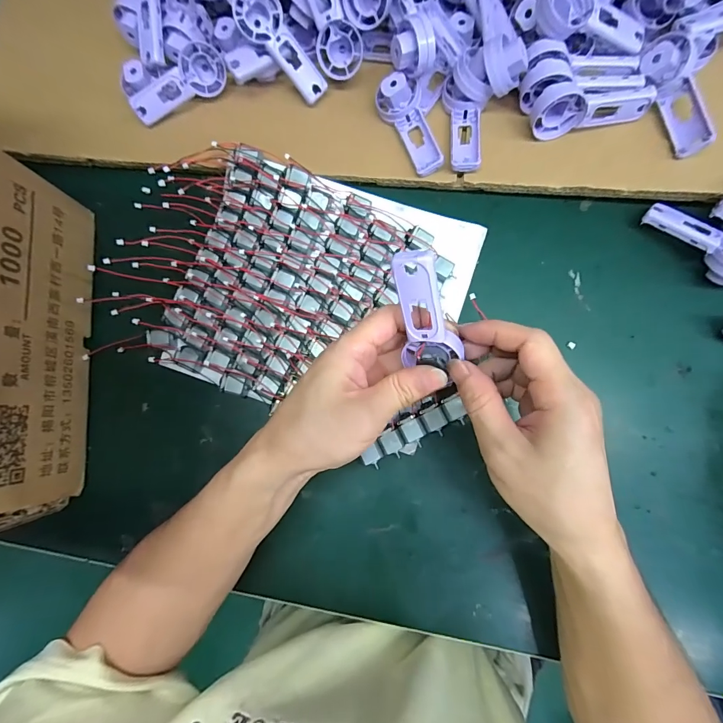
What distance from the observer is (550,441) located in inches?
7.75

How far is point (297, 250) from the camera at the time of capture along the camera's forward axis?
1.100ft

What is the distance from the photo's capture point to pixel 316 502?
32.1 cm

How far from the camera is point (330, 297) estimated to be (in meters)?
0.33

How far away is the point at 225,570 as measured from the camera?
0.827 feet

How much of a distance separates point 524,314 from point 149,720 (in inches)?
15.65

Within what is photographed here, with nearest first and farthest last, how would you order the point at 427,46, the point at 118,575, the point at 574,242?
the point at 118,575, the point at 427,46, the point at 574,242

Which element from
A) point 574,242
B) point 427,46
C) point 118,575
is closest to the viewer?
point 118,575

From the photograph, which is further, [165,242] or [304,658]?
[165,242]

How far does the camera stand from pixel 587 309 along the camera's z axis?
12.64 inches

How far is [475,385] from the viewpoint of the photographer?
224 mm

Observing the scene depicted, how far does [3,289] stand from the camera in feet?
0.89

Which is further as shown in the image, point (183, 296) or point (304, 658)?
point (183, 296)

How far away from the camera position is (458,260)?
1.085 feet

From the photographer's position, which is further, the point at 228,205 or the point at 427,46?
the point at 228,205

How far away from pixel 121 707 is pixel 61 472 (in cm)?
17.8

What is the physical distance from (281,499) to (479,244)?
26.6 centimetres

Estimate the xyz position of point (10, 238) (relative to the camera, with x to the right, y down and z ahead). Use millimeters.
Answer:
(-261, -91, 279)

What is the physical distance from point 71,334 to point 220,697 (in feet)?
0.99

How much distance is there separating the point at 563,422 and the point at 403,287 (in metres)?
0.11

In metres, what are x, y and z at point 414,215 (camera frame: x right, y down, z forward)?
(0.047, -0.131, 0.336)

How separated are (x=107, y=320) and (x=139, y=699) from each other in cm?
30.2

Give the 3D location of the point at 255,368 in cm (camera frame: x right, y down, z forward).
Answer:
(-9.1, 0.6, 32.2)
